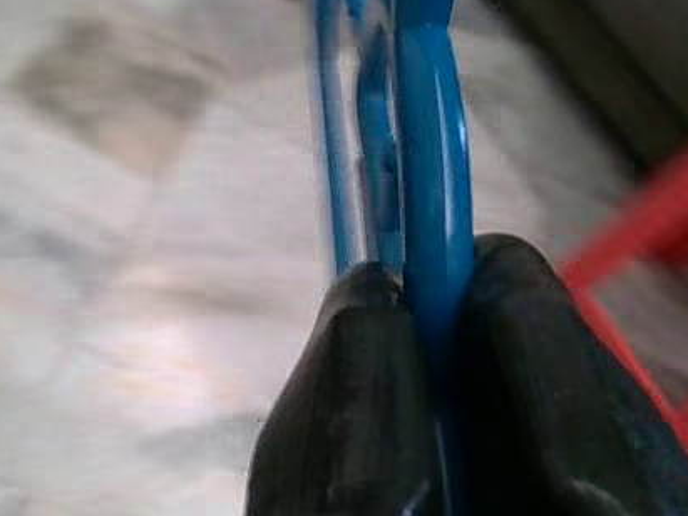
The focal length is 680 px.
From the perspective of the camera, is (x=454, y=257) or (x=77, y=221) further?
(x=77, y=221)

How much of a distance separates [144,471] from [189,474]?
55 mm

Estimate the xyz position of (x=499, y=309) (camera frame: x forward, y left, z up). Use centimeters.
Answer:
(7.1, -1.6, -0.5)

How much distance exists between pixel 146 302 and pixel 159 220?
141 mm

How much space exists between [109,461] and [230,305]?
26.5cm

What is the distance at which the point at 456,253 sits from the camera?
3.11 inches

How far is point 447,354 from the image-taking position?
77 millimetres

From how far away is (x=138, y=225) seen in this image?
1.000 m

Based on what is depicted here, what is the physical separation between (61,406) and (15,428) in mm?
58

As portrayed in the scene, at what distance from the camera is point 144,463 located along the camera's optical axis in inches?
32.48

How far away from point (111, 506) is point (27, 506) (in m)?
0.096

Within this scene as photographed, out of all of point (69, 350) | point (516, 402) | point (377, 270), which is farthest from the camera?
point (69, 350)

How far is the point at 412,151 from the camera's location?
0.082m

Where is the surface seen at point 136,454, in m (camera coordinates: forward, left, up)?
(0.828, 0.260, -0.245)

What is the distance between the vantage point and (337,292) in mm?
82

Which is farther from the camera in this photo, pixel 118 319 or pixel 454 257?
pixel 118 319

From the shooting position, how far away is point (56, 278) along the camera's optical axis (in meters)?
0.923

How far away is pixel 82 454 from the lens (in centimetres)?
81.4

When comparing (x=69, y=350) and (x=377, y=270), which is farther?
(x=69, y=350)

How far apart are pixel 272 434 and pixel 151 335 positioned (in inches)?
34.95

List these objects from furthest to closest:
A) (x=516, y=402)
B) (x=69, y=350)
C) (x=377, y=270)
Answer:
1. (x=69, y=350)
2. (x=377, y=270)
3. (x=516, y=402)

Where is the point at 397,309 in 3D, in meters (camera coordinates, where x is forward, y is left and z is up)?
(0.076, -0.006, -0.006)

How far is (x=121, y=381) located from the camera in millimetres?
871
